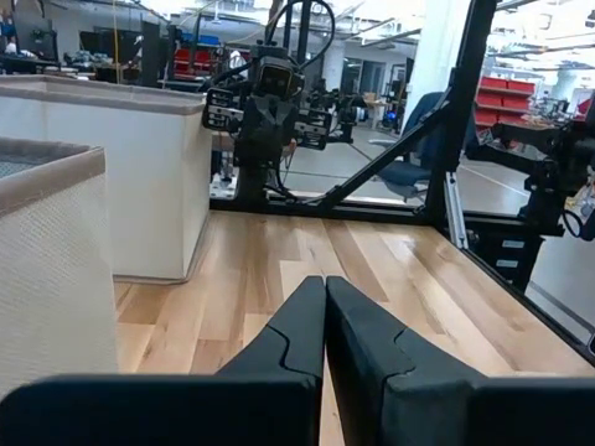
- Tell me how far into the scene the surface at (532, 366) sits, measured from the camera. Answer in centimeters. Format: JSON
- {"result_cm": 40.6}
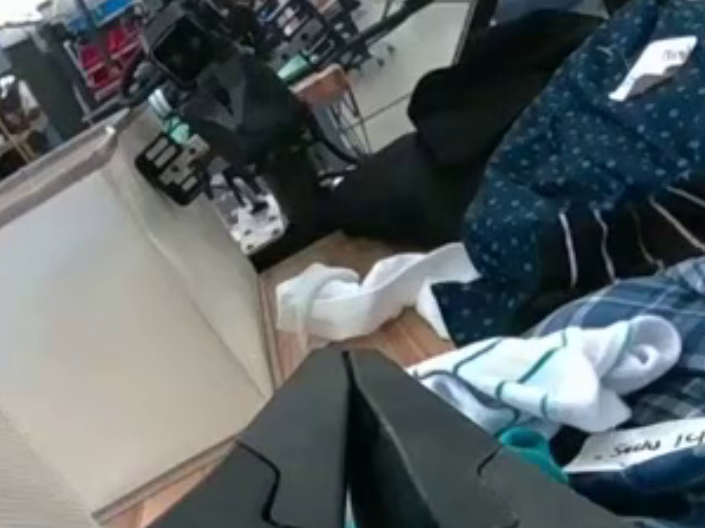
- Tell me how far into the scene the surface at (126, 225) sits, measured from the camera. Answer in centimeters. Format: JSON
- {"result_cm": 43.3}
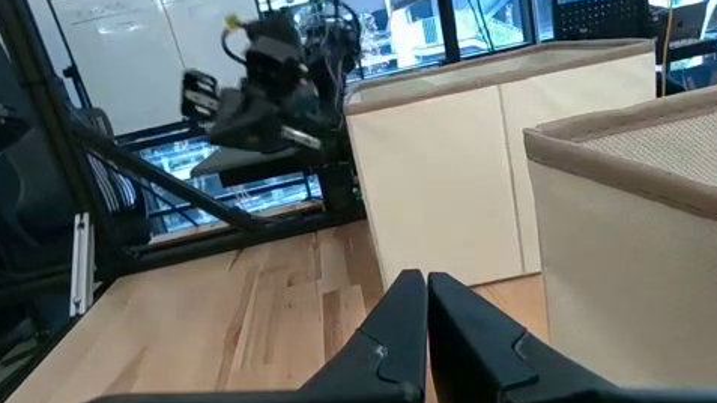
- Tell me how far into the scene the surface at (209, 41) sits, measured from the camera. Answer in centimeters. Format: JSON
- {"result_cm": 310.9}
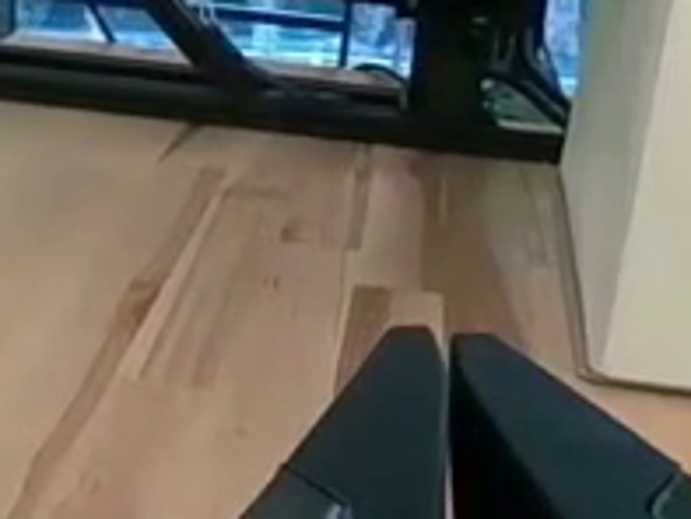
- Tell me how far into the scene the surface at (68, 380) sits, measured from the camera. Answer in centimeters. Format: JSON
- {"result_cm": 46.1}
